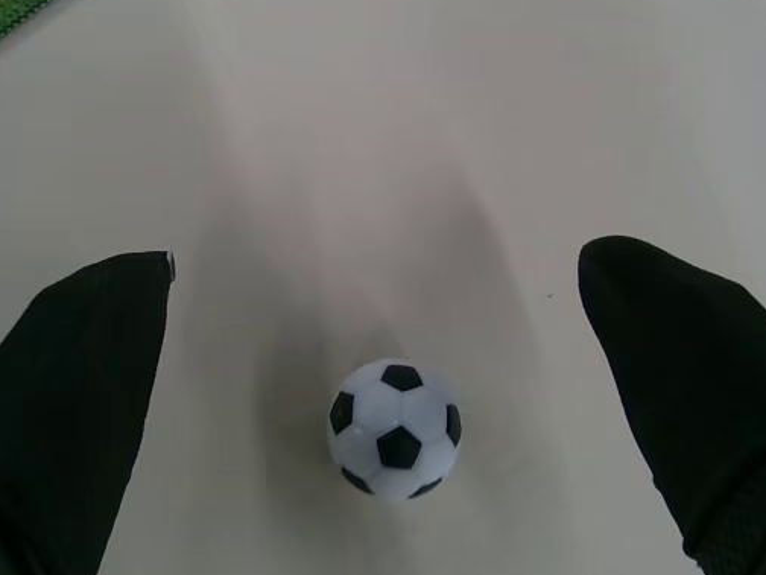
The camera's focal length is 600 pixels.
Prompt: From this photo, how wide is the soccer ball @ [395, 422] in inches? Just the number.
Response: 1.0

